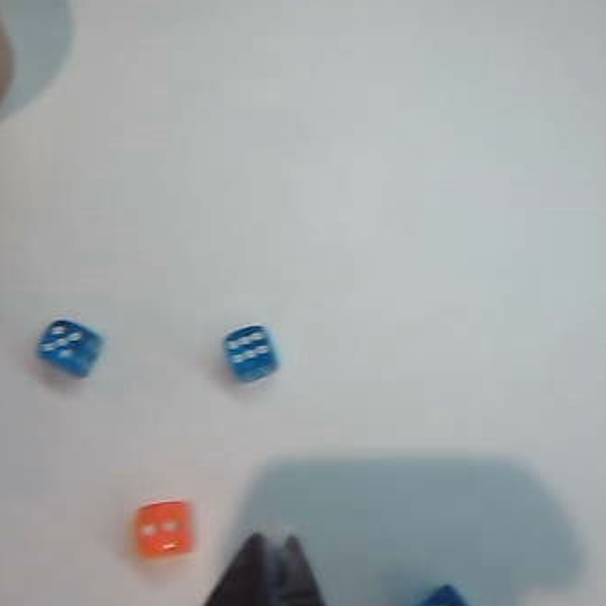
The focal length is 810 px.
> Which way must the orange die at pixel <162, 528> move to reach the blue dice at pixel <70, 346>, left or right?
left
> Relative to the photo, should the orange die at pixel <162, 528> be pushed down or up so it arrives at the blue dice at pixel <70, 346>?
up
